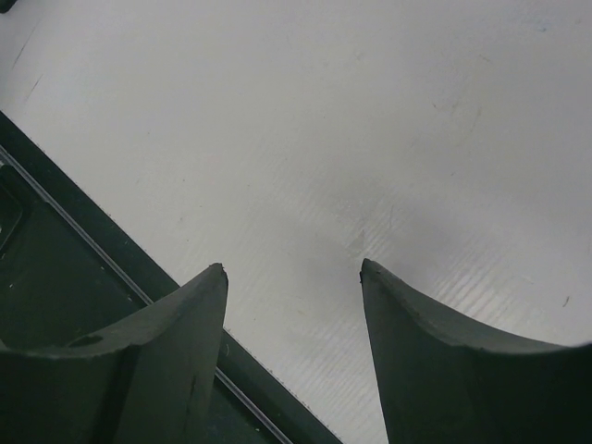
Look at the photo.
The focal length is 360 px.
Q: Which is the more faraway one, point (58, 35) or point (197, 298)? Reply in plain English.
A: Looks like point (58, 35).
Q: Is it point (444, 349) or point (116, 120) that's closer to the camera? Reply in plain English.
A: Point (444, 349), I think.
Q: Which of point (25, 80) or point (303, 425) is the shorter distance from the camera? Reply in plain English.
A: The closer one is point (303, 425).
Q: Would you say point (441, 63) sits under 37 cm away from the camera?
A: Yes.
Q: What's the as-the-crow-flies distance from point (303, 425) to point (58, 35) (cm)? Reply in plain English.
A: ~42.2 cm
